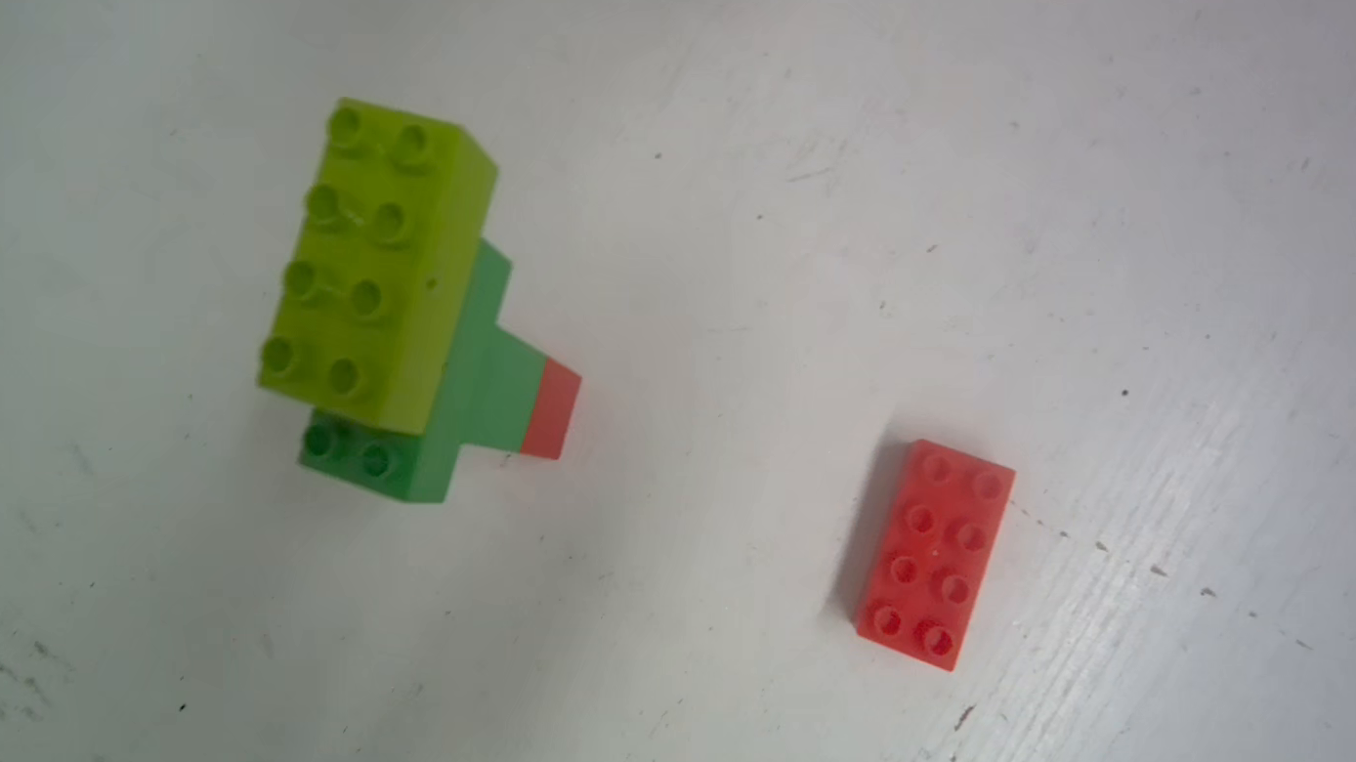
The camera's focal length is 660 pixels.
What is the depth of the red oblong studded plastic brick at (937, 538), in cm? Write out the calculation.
True size ≈ 6.3 cm
Endpoints: (901, 652), (965, 454)
Size in the image = √((965 - 901)² + (652 - 454)²) = 208 px
Depth = focal length × true size / size in the image = 660 × 6.3 / 208 = 20.0 cm
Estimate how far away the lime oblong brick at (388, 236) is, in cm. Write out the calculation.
True size ≈ 6.3 cm
Endpoints: (337, 414), (423, 117)
Size in the image = √((423 - 337)² + (414 - 117)²) = 309 px
Depth = focal length × true size / size in the image = 660 × 6.3 / 309 = 13.5 cm
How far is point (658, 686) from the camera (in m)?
0.24
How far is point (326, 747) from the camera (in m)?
0.26
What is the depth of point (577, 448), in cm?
25.3
